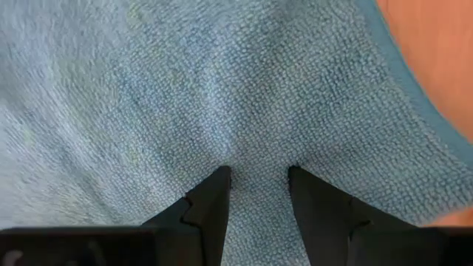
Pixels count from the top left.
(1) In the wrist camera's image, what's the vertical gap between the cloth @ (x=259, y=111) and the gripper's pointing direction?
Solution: up 3.4 cm
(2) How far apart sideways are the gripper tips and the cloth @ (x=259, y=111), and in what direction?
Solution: left 0.3 cm
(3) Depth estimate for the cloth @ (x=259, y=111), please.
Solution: approx. 8.5 cm
